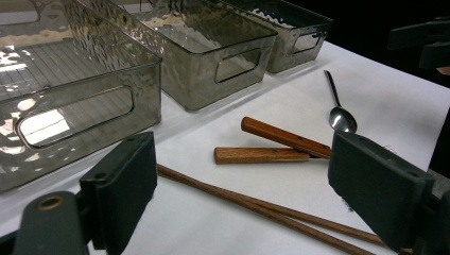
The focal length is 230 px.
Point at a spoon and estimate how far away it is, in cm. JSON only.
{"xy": [343, 121], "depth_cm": 31.3}
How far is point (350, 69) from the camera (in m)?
0.46
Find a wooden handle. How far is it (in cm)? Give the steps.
Location: (228, 155)
Opposite edges: (214, 155), (308, 155)
Size in the image = 308 - 214 = 94 px
Actual size ~ 9.7 cm
Distance from the camera = focal length * actual size / size in the image = 230 * 9.7 / 94 = 23.7 cm
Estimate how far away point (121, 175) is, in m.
0.07
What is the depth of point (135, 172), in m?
0.08
